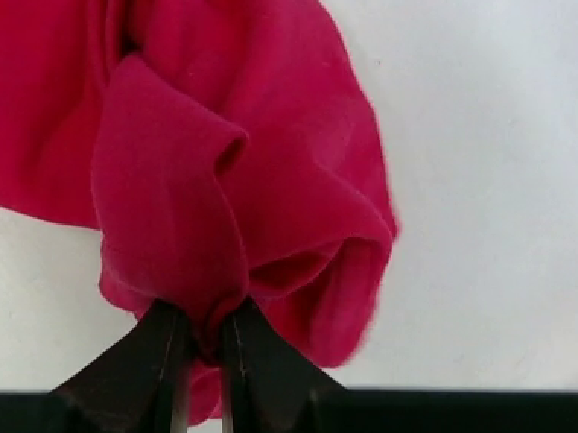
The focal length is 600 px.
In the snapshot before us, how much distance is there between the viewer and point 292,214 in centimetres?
14.4

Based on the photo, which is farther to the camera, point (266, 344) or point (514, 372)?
point (514, 372)

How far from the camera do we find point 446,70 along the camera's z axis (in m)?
0.319

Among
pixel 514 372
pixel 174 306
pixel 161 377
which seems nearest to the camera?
pixel 161 377

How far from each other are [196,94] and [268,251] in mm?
45

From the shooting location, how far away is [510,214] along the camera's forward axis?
0.354m

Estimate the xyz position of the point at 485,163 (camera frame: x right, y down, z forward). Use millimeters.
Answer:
(105, -29, 341)

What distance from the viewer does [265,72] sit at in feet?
0.518

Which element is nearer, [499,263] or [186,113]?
[186,113]

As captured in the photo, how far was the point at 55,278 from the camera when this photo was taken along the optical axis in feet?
0.930

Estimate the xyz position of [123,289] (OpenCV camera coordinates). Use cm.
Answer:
(-3.7, 1.7, 13.2)

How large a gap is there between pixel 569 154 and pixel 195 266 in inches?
11.61

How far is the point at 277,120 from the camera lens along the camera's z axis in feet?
0.514

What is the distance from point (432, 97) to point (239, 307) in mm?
231

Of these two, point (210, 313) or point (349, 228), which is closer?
point (210, 313)

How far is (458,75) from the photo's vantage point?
12.69 inches

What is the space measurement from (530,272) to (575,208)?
1.74 inches

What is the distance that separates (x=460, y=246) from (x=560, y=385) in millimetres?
125

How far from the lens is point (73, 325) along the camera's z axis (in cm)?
29.2

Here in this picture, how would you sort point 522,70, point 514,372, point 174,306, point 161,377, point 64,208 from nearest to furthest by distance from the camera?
1. point 161,377
2. point 174,306
3. point 64,208
4. point 522,70
5. point 514,372

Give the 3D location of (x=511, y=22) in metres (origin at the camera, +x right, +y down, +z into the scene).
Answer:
(0.113, -0.100, 0.324)

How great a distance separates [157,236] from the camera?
12.4 cm

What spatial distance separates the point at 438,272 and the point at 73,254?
0.200 metres
